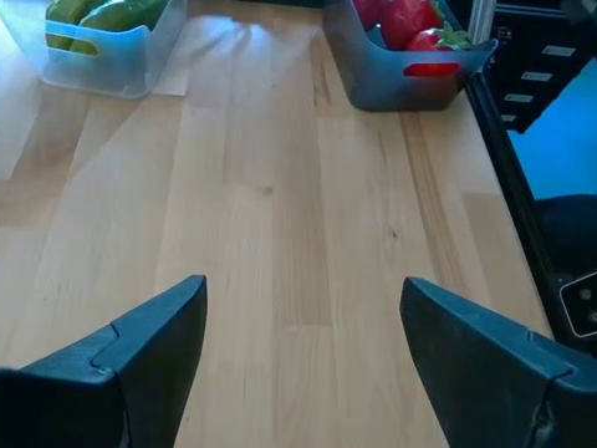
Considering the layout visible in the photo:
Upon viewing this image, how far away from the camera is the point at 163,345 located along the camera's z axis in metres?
0.076

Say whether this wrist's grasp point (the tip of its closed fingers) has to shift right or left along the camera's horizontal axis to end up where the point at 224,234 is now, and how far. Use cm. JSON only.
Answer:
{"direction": "left", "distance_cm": 6.5}

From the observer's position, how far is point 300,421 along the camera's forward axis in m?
0.280

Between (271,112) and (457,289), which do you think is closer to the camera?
(457,289)

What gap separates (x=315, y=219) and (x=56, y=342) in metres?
0.230

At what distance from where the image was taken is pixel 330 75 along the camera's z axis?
0.477 metres

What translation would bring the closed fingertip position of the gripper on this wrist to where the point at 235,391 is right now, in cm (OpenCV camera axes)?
(-4.6, 9.9, 17.3)

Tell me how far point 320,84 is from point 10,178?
33.0cm

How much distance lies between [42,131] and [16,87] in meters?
0.071

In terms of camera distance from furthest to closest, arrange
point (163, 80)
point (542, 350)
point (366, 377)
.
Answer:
point (163, 80)
point (366, 377)
point (542, 350)

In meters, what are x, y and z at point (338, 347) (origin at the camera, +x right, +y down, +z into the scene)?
(0.030, 0.095, 0.312)

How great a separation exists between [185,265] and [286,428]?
0.474 feet

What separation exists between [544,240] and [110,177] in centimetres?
40.6

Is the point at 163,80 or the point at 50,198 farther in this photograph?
the point at 163,80

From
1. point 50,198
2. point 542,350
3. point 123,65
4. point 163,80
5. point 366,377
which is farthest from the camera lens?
point 163,80

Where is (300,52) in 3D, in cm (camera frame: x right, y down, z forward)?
(0.1, -20.6, 48.9)

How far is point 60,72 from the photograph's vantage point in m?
0.387

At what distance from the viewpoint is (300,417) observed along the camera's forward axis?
28.1 cm

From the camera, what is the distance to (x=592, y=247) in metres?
0.516

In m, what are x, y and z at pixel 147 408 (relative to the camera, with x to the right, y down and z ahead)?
(-0.027, 0.033, 0.070)

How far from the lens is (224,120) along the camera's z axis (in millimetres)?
413

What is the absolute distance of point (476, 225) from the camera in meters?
0.396

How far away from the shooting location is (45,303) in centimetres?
28.9

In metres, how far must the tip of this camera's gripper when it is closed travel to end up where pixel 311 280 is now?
0.228

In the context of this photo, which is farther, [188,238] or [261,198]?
[261,198]

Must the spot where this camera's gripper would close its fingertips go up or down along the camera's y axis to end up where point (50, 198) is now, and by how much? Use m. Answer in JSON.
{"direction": "up", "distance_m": 0.043}
